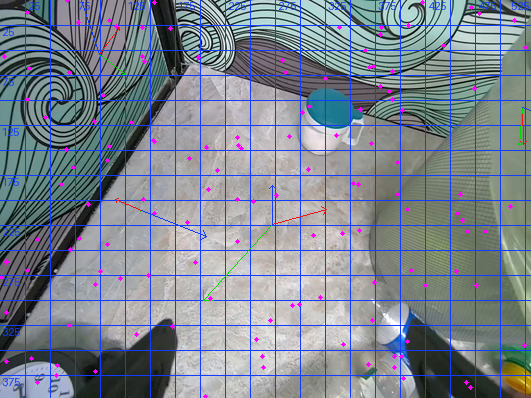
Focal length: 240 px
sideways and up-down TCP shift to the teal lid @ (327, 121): 6.4 centimetres to the right, 1.0 centimetres up
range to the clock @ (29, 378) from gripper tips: 29.4 centimetres
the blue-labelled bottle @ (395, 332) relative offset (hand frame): 12.6 centimetres to the right, 17.6 centimetres down, 11.9 centimetres forward
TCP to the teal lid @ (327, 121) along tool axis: 33.3 centimetres
